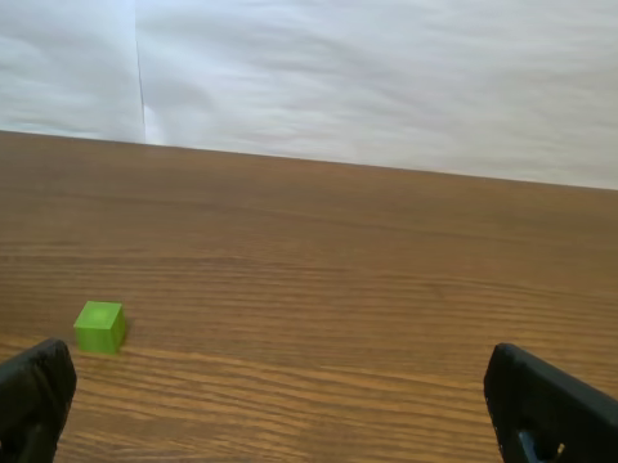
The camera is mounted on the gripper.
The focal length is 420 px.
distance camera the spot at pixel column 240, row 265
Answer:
15.9 in
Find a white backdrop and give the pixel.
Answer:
column 383, row 77
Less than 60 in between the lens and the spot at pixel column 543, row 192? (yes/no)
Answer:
yes
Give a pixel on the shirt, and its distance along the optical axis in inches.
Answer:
can't see any shirt
